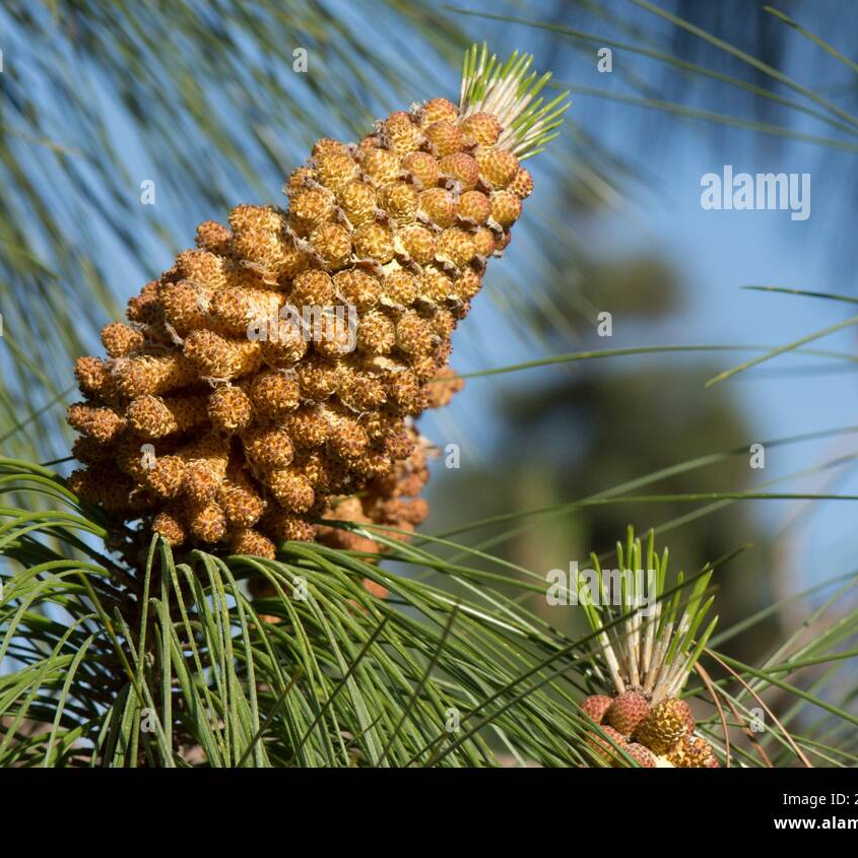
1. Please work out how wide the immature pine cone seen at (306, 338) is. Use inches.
Roughly 2.3 inches
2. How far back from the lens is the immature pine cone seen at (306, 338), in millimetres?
Roughly 386 millimetres
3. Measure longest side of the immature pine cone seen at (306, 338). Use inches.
Roughly 4.3 inches
